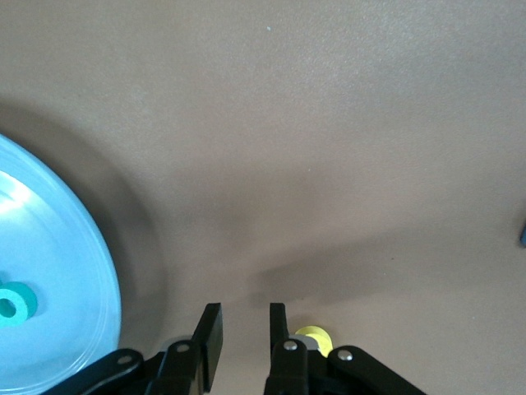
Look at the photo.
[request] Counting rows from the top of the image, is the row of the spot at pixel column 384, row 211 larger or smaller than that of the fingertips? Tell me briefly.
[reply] The row number is smaller for the spot at pixel column 384, row 211.
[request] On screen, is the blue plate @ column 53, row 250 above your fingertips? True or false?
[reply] True.
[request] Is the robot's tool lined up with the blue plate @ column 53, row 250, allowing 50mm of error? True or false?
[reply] false
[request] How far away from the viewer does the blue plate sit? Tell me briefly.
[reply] The depth of the blue plate is 175mm.
